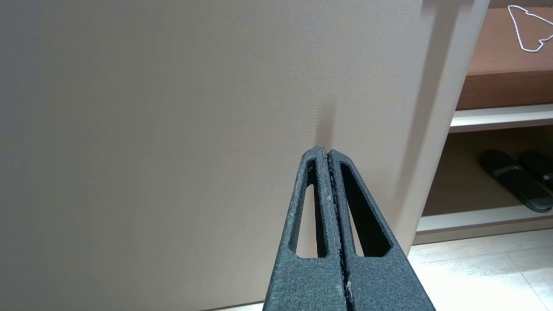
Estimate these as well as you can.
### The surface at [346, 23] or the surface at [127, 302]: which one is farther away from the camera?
surface at [127, 302]

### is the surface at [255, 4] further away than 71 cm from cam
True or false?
false

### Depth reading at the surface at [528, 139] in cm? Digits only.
117.5

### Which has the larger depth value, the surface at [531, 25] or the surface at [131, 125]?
surface at [531, 25]

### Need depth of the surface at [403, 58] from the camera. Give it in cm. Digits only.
48.8

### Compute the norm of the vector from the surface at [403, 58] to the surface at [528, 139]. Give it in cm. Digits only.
102.2

